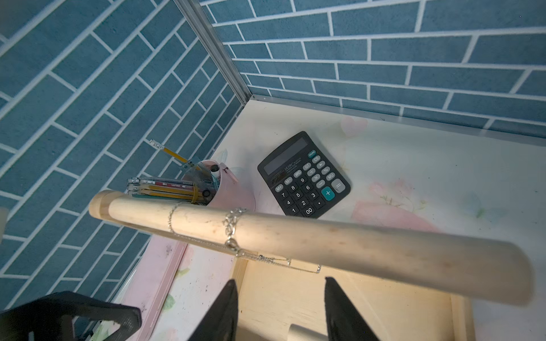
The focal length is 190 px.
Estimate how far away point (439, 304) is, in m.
0.233
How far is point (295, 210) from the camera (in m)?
0.339
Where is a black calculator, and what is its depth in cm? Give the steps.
Position in the image: (308, 186)
Endpoints: (276, 148), (327, 211)
Apparent size = sqrt((327 - 276)^2 + (211 - 148)^2) = 81 px
Real size: about 14.7 cm
Depth = focal length * real size / apparent size = 190 * 14.7 / 81 = 34.5 cm
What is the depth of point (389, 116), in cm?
38.6
